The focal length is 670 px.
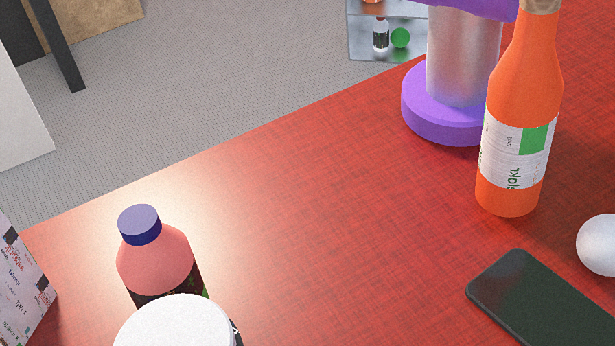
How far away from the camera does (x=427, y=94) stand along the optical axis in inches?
28.13

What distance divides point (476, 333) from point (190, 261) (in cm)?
24.1

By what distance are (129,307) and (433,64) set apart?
376mm

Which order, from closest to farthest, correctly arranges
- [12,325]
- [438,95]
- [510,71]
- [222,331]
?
[222,331]
[510,71]
[12,325]
[438,95]

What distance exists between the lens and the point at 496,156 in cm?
58.9

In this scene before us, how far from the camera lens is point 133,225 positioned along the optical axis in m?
0.488

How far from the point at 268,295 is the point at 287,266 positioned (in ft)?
0.112

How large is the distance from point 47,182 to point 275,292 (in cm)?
157.5

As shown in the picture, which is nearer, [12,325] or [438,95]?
[12,325]

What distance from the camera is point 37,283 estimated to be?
594 millimetres

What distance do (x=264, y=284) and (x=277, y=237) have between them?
5.4 centimetres

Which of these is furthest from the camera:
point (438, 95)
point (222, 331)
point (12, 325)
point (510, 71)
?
point (438, 95)

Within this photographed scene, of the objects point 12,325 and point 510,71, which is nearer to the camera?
point 510,71

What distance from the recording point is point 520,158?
57.8cm

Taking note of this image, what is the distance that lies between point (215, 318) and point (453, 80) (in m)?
0.360

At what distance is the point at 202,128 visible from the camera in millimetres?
2089

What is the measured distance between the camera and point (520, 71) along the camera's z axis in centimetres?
52.6

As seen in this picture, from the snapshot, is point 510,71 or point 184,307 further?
point 510,71

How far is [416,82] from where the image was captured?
0.730 m

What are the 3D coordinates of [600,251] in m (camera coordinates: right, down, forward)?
(0.240, 0.064, 0.552)

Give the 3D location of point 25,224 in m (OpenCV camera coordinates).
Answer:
(-0.789, 0.143, 1.884)

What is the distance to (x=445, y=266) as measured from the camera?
1.986 feet

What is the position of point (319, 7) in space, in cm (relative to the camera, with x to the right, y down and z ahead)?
(4.4, -60.9, 248.3)
